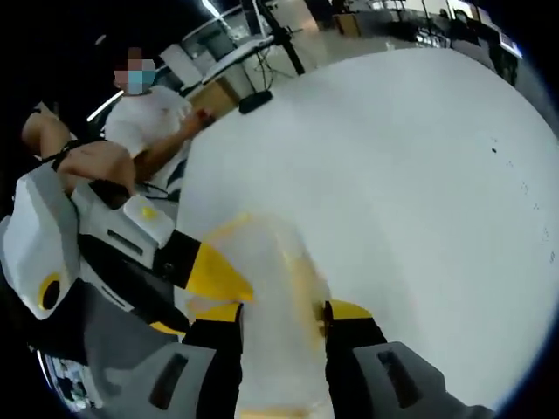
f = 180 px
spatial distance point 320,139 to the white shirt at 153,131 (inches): 29.2
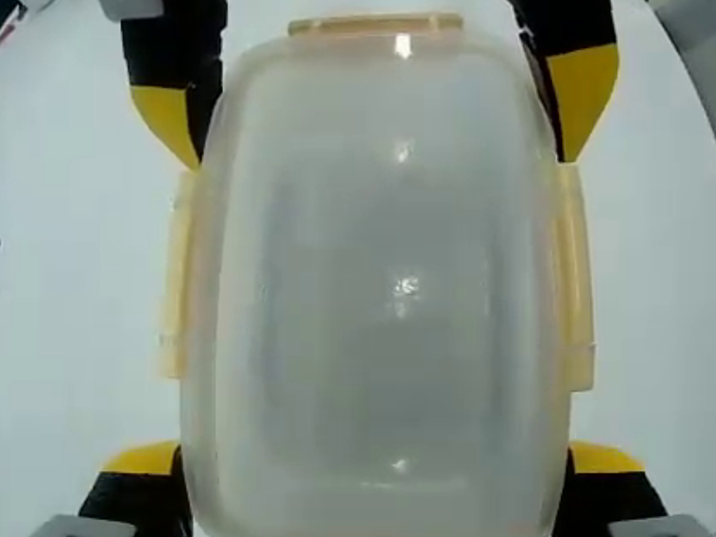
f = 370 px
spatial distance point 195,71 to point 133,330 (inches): 6.1
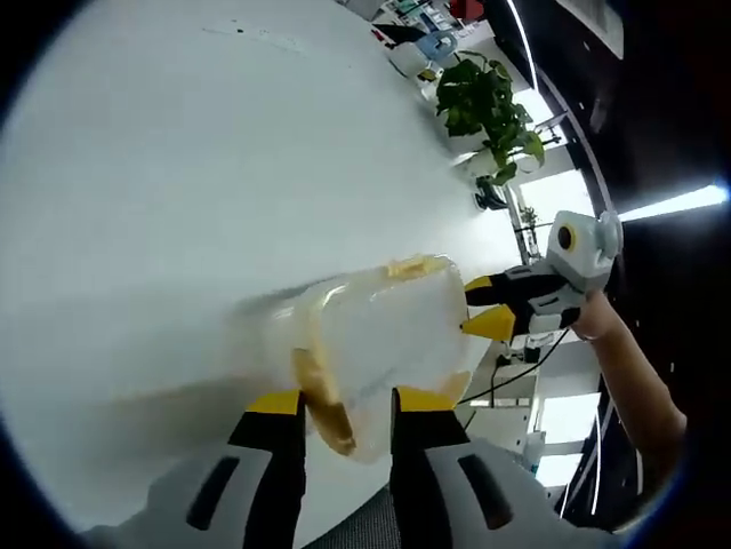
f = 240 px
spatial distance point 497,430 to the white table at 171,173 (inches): 110.4
